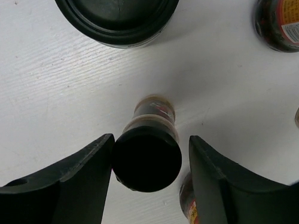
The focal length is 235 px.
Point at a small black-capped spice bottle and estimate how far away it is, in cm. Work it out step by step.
Position in the image: (147, 157)
Endpoints: (115, 144), (178, 144)
Size in pixels = 178 - 115 = 63 px
Physical size: about 3.4 cm
Depth = focal length * physical size / size in pixels = 235 * 3.4 / 63 = 12.7 cm
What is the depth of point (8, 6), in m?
0.198
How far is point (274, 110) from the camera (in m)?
0.239
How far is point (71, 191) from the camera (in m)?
0.082
